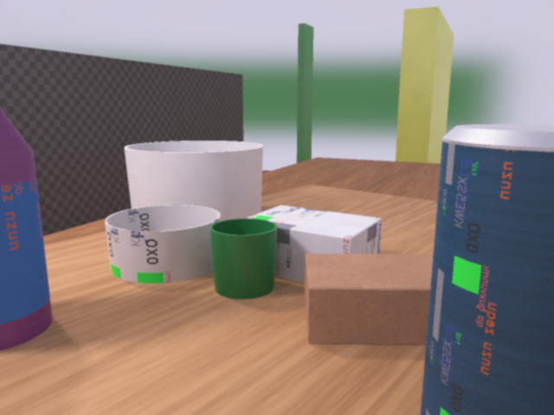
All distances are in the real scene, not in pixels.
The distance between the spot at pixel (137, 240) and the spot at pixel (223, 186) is 14 cm.
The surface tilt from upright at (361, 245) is 0°.
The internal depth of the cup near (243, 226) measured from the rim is 4 cm.
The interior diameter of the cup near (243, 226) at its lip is 4 cm.
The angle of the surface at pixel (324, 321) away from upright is 0°.
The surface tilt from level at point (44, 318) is 90°.
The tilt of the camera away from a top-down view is 77°.
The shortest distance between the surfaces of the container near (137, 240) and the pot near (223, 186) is 3 cm.
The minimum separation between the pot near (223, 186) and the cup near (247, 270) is 12 cm.
